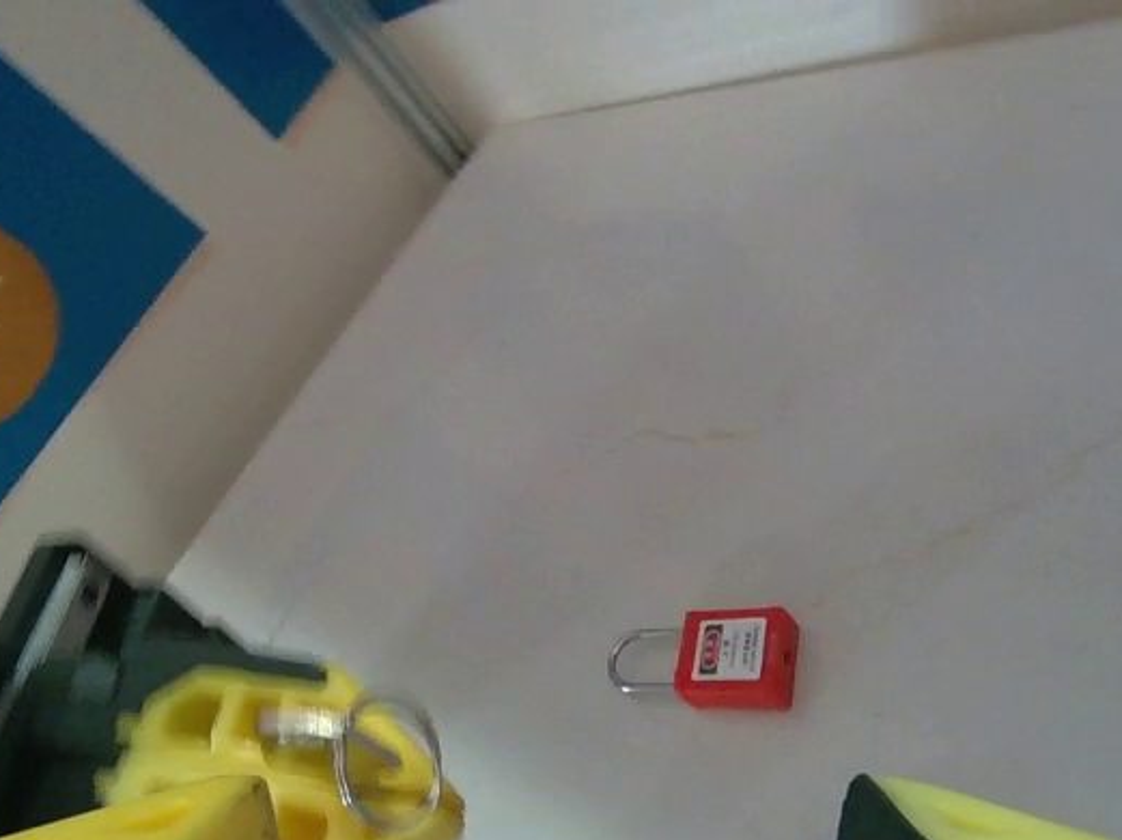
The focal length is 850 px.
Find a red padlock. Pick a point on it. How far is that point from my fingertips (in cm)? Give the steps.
Where the fingertips would meet: at (561, 819), depth ~ 9.4 cm
Red padlock: at (737, 655), depth ~ 34.5 cm
Ahead = object depth - fingertip depth = 34.5 - 9.4 = 25.1 cm
Right of the fingertips ~ 7.6 cm
Down from the fingertips ~ 2.3 cm
Straight-line distance = sqrt(ahead**2 + right**2 + down**2) = sqrt(25.1**2 + 7.6**2 + 2.3**2) = 26.3 cm
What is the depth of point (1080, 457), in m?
0.326
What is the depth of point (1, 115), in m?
0.625
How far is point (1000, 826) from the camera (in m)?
0.078
